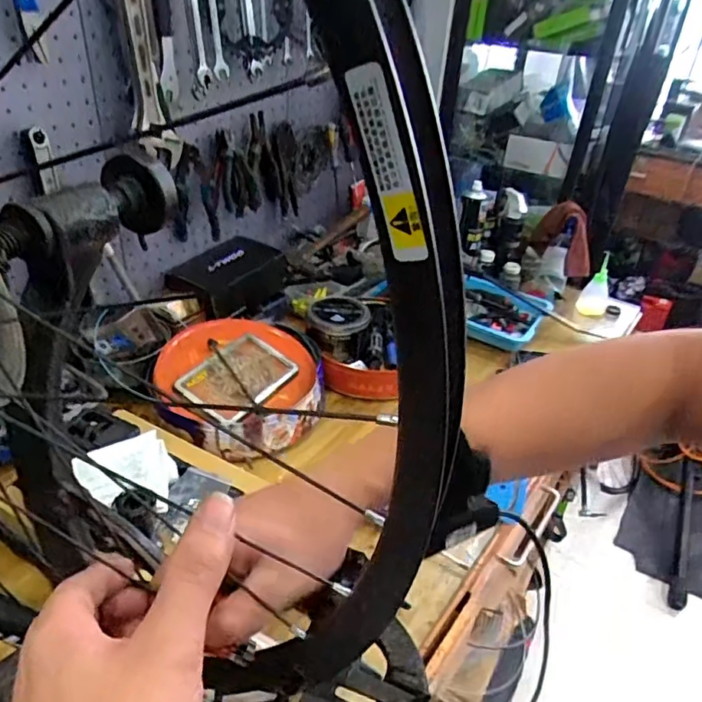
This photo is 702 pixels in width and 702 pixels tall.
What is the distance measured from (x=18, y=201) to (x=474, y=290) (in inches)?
37.15

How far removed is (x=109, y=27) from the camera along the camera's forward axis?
33.66 inches

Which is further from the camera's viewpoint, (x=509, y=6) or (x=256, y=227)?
(x=509, y=6)

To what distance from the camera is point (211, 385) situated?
36.60 inches

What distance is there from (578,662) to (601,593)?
23.1cm

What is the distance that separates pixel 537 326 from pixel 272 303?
60.4cm

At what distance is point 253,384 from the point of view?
3.127ft

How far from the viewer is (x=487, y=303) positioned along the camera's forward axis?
4.325ft

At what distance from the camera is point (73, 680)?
193 mm

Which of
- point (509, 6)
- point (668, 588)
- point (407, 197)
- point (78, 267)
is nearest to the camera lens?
point (407, 197)

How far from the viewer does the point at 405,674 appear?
291 mm

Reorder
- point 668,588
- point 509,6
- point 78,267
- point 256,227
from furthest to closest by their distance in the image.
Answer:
point 668,588, point 509,6, point 256,227, point 78,267

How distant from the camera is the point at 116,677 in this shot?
0.188m

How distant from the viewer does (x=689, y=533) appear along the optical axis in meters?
1.866

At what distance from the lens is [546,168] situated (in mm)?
1531

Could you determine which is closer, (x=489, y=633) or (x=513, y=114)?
(x=489, y=633)

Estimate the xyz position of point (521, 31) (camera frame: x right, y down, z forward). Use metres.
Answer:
(0.438, -0.821, 1.440)

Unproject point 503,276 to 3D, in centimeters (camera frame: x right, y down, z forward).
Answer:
(40.4, -19.7, 148.0)

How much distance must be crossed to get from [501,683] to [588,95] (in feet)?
5.174

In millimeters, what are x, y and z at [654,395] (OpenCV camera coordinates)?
(197, 29, 363)

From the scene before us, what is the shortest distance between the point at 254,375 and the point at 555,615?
1293mm

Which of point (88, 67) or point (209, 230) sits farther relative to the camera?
point (209, 230)

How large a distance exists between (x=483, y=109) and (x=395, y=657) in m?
1.615
